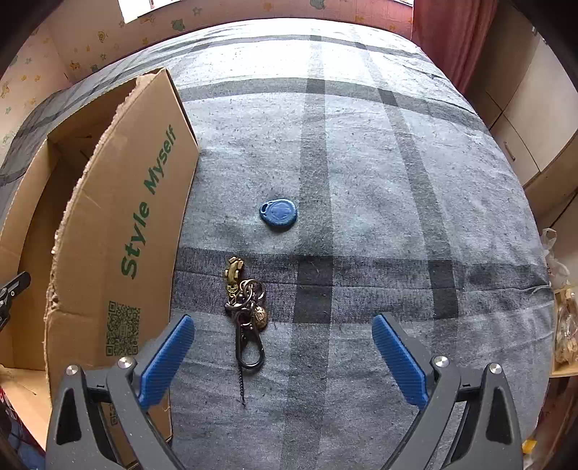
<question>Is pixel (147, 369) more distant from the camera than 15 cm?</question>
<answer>No</answer>
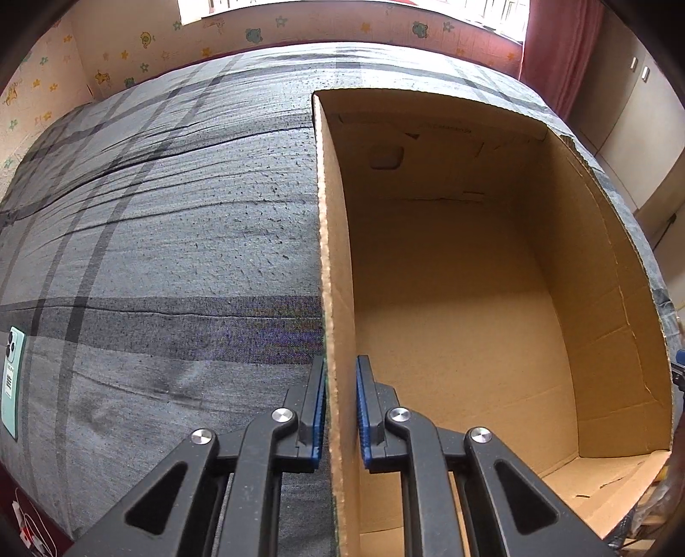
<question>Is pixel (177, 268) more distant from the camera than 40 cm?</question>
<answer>No</answer>
